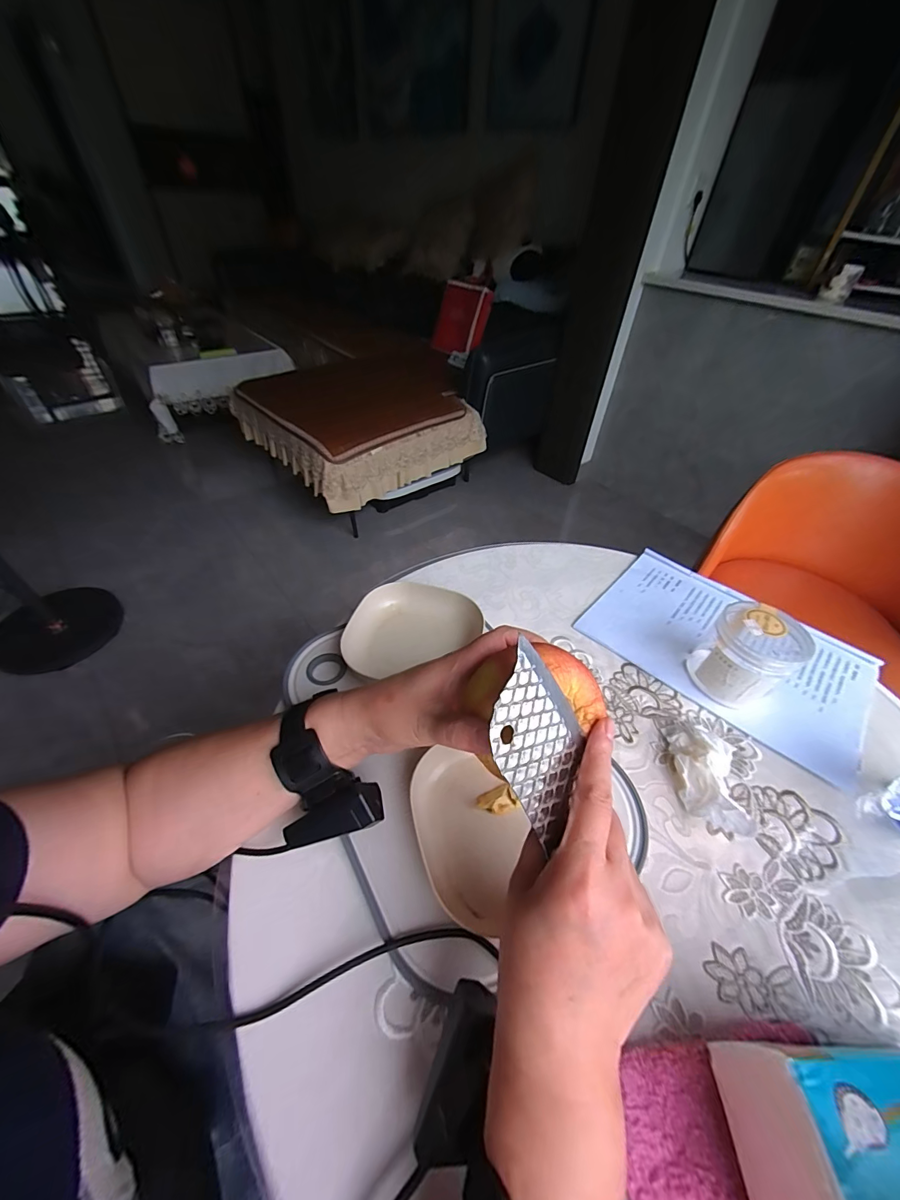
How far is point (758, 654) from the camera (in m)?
0.40
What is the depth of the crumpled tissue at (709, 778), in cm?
37.2
